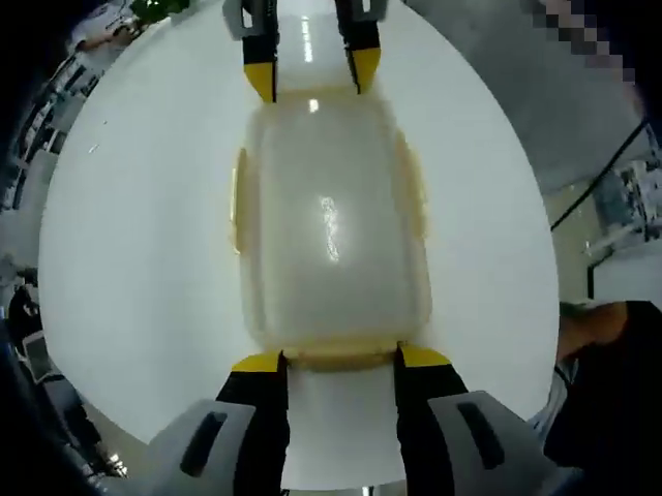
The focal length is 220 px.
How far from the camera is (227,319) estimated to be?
0.125m

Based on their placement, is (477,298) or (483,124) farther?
(483,124)

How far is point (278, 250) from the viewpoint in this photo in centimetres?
13.1

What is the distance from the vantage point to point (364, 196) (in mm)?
137

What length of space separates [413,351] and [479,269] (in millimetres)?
80

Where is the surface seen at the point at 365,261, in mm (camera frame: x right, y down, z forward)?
(17, 8, 131)

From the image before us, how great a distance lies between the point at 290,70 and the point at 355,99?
0.260 feet

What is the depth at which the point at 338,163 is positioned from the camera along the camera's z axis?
140 millimetres

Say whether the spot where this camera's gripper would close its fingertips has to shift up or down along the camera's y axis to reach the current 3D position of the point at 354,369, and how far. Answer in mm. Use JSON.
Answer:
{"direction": "down", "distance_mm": 24}

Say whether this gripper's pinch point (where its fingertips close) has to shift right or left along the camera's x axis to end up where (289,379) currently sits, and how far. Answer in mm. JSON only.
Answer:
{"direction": "left", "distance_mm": 28}

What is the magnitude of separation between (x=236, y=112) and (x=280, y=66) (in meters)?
0.072

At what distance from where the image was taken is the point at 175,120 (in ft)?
0.497

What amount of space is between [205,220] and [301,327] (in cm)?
9.9

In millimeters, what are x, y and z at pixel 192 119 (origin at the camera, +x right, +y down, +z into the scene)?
(-140, -125, 150)

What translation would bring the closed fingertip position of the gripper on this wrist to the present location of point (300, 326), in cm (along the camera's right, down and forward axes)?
(-2.0, -0.4, 0.0)

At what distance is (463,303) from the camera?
12.7cm

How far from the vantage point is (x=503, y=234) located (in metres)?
0.134

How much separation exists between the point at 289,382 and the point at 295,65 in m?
0.270

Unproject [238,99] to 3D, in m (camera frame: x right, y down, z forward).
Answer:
(-0.091, -0.136, 0.152)

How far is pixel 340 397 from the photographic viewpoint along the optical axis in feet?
0.385

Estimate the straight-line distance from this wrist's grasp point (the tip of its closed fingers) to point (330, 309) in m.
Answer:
0.015

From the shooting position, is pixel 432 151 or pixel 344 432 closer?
pixel 344 432

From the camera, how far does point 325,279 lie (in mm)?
129

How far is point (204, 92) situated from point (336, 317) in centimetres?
25.3
